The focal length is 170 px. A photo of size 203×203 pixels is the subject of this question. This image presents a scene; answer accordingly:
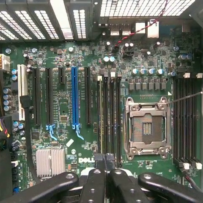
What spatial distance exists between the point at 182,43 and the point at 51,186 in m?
0.287

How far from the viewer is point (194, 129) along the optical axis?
0.911 ft

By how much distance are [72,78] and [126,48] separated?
10.0 cm

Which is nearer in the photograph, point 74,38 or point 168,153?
point 74,38

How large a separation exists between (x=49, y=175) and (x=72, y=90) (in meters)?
0.140

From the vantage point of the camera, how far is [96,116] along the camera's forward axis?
271 millimetres

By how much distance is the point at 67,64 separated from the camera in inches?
10.38

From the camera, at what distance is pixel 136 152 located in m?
0.270

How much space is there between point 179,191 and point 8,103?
254 millimetres

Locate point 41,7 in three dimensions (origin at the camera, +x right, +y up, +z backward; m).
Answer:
(-0.060, 0.094, -0.163)

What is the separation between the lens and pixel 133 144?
0.270 metres

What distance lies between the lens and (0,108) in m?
0.253

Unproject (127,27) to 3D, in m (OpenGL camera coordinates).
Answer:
(0.039, 0.112, -0.255)

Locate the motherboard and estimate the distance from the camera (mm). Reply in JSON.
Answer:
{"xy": [64, 106], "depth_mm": 267}

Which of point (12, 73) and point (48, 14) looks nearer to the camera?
point (48, 14)

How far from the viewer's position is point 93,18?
0.230m

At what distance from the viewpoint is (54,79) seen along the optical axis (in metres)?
0.265

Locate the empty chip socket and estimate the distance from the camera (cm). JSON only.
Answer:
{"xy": [145, 127], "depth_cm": 27.4}

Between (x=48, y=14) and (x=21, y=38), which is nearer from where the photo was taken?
(x=48, y=14)
